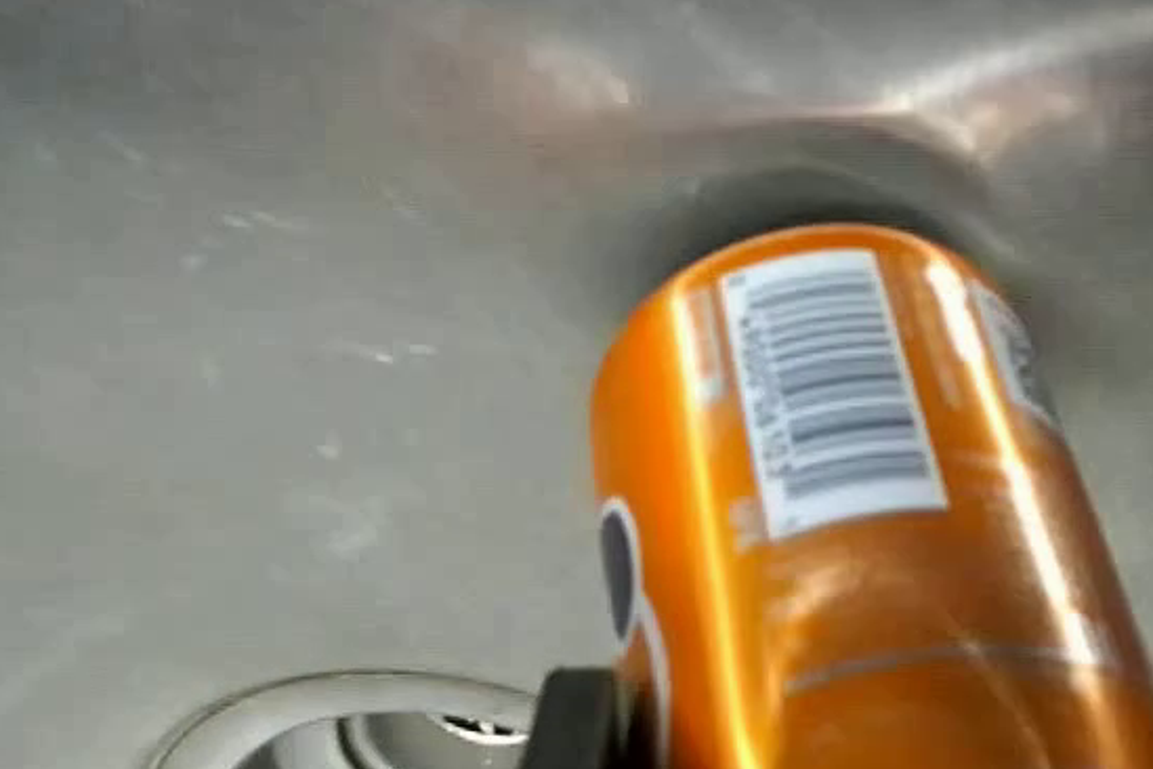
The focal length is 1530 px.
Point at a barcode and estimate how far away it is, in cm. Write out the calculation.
Location: (826, 391)
Endpoints: (744, 406), (907, 374)
Size in pixels = √((907 - 744)² + (406 - 374)²) = 166 px
Real size ≈ 1.7 cm
Distance = focal length · real size / size in pixels = 1530 · 1.7 / 166 = 15.7 cm
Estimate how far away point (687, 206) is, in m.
0.190
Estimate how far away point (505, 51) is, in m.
0.177
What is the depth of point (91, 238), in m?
0.196
